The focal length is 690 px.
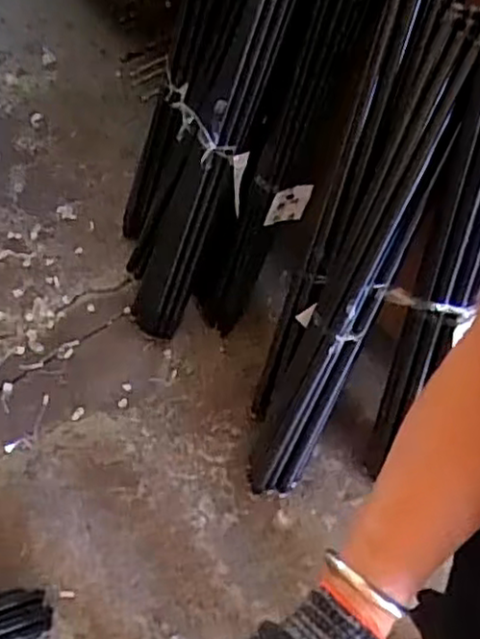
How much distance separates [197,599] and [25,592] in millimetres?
298

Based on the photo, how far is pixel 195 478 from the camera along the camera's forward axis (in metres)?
1.310

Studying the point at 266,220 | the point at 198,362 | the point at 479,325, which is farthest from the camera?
the point at 198,362

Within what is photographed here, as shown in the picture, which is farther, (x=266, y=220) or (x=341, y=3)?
(x=266, y=220)

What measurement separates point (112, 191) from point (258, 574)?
2.994 ft

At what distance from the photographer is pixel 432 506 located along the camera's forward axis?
405mm

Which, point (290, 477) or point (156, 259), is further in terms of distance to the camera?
point (156, 259)

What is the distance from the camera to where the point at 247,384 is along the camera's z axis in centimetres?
139.2

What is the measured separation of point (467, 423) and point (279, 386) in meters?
0.796

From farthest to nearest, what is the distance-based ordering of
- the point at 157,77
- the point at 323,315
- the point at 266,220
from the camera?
the point at 157,77
the point at 266,220
the point at 323,315

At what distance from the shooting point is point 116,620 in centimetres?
119.2

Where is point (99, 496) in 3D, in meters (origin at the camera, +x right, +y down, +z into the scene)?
(-0.264, 0.332, 1.309)

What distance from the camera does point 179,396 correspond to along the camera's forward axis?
4.568 feet

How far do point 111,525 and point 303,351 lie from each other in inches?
19.54

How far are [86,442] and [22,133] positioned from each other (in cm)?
83.5

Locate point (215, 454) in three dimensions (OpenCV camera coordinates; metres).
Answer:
(-0.046, 0.260, 1.336)

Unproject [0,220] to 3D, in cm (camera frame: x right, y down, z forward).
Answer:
(-55.7, -23.0, 158.4)

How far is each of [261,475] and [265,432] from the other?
90 mm

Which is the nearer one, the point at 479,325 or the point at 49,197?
the point at 479,325

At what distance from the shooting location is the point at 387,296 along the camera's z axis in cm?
102.0

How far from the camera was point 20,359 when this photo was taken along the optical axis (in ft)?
4.648

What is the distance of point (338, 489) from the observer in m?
1.295

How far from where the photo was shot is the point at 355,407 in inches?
57.17
